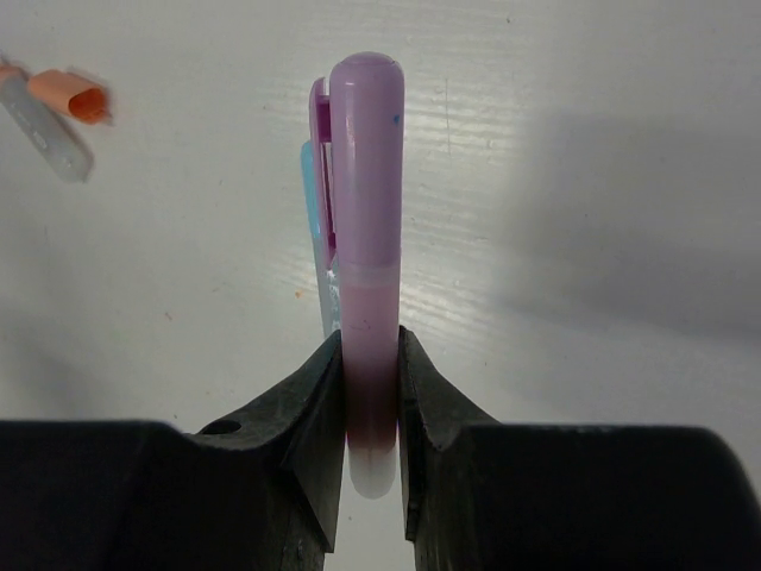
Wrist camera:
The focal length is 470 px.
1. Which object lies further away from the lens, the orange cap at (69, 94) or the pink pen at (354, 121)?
the orange cap
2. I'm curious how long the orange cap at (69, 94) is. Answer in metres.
around 0.044 m
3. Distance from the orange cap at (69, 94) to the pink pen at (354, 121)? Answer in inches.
Best guess: 10.2 in.
